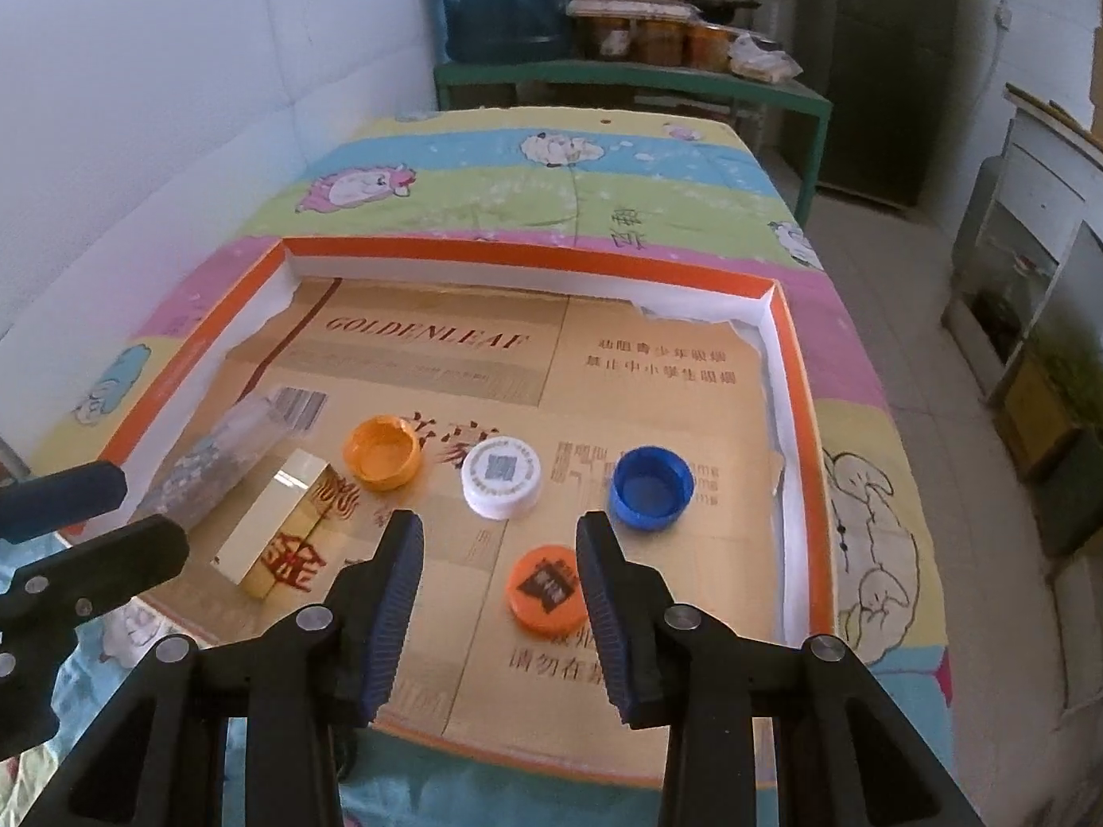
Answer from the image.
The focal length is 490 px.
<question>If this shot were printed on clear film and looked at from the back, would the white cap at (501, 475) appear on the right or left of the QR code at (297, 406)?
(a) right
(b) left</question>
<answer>(b)</answer>
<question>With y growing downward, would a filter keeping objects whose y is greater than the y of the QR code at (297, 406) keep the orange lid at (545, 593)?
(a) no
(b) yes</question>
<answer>(b)</answer>
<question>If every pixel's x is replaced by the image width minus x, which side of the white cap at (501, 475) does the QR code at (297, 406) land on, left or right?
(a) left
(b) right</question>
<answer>(b)</answer>
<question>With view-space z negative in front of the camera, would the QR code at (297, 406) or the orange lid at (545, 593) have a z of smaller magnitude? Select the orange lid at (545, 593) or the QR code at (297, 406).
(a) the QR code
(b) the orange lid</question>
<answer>(b)</answer>
